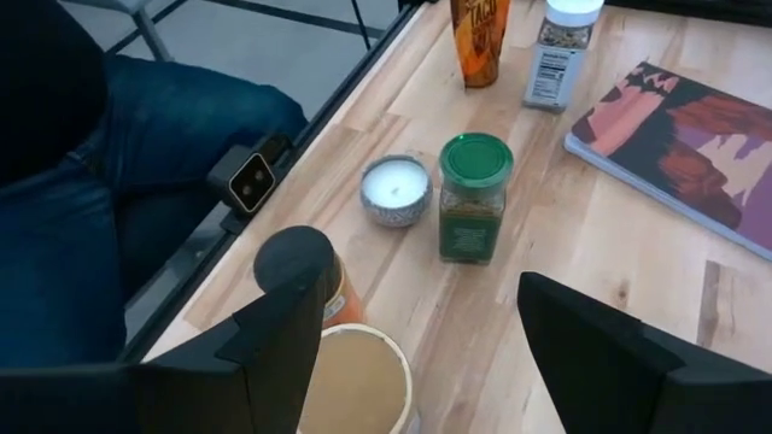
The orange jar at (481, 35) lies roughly 14.1 in from the fingertips.
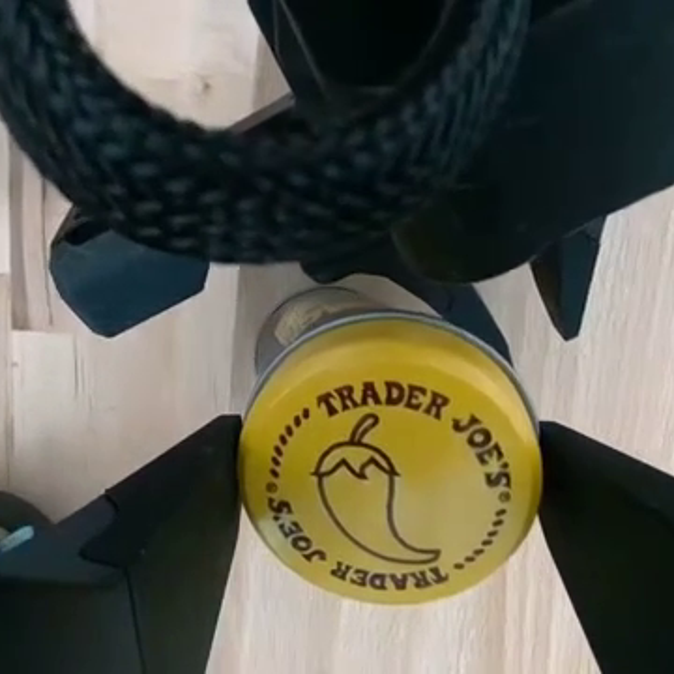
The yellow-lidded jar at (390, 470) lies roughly 0.6 in from the fingertips.
